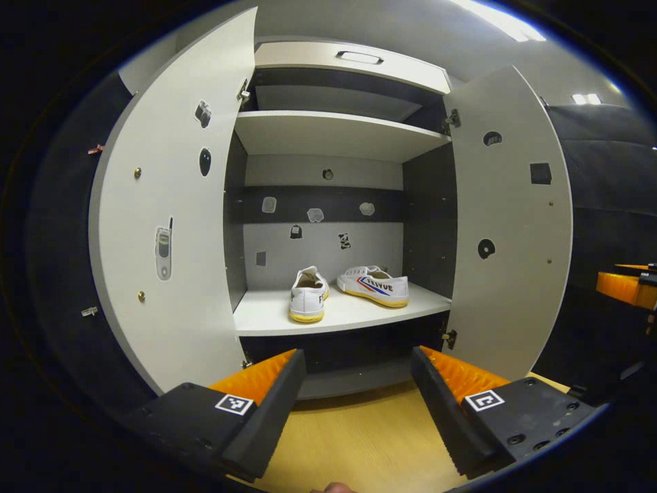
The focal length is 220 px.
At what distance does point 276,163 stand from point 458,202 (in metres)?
0.512

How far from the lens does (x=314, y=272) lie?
48.9 cm

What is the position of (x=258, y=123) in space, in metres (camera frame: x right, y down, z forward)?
(-0.156, -0.292, 0.378)

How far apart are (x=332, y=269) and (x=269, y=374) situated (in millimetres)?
550

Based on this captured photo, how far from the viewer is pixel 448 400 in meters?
0.064

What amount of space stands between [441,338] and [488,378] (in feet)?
1.510

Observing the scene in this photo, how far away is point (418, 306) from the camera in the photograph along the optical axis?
1.443 feet

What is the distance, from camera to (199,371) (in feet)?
0.536

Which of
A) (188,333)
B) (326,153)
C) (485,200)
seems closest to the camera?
(188,333)

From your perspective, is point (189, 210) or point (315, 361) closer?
point (189, 210)

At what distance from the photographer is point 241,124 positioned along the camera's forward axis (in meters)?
0.366

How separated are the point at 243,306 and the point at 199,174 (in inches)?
14.13

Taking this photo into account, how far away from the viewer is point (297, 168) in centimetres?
61.1

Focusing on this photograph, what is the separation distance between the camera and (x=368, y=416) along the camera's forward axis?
0.384 m

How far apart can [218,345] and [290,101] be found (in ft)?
2.217

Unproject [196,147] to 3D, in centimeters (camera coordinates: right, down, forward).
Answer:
(-15.2, -12.4, 18.8)

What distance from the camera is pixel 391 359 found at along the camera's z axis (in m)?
0.494

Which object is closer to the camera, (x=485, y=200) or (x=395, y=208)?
(x=485, y=200)

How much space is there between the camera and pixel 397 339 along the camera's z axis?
593 mm

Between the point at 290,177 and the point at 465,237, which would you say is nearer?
the point at 465,237

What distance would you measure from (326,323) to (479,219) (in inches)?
14.91

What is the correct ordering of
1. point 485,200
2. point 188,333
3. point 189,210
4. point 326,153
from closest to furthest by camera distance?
point 188,333, point 189,210, point 485,200, point 326,153

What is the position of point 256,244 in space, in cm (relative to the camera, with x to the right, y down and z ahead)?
(-21.1, -0.6, 61.5)
